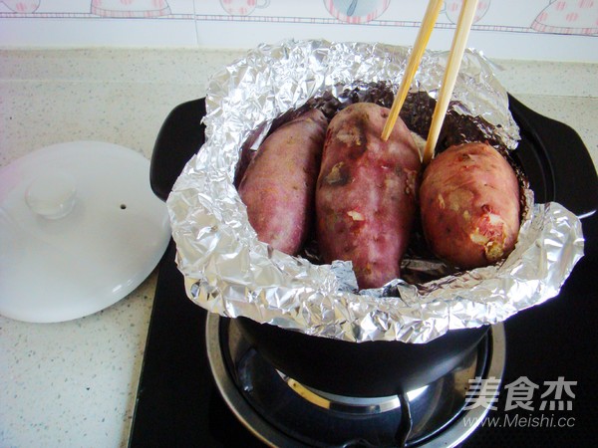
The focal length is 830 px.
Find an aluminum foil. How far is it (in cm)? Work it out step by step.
Location: (332, 286)
Endpoints: (191, 160), (574, 262)
Span in the image = √((574 − 191)² + (262 − 160)²) = 396 px
Actual span ≈ 24.2 cm
Distance = focal length × actual span ÷ span in the image = 830 × 24.2 ÷ 396 = 50.7 cm
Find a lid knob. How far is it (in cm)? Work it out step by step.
Location: (52, 195)
Endpoints: (27, 204), (74, 187)
Span in the image = √((74 − 27)² + (204 − 187)²) = 50 px
Actual span ≈ 4.0 cm
Distance = focal length × actual span ÷ span in the image = 830 × 4.0 ÷ 50 = 66.4 cm
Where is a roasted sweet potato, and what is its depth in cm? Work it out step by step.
Location: (366, 192)
Endpoints: (366, 103), (368, 286)
Span in the image = √((368 − 366)² + (286 − 103)²) = 183 px
Actual span ≈ 12.5 cm
Distance = focal length × actual span ÷ span in the image = 830 × 12.5 ÷ 183 = 56.7 cm
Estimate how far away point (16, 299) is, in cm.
63.8
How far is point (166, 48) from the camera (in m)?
0.838
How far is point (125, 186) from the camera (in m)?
0.712
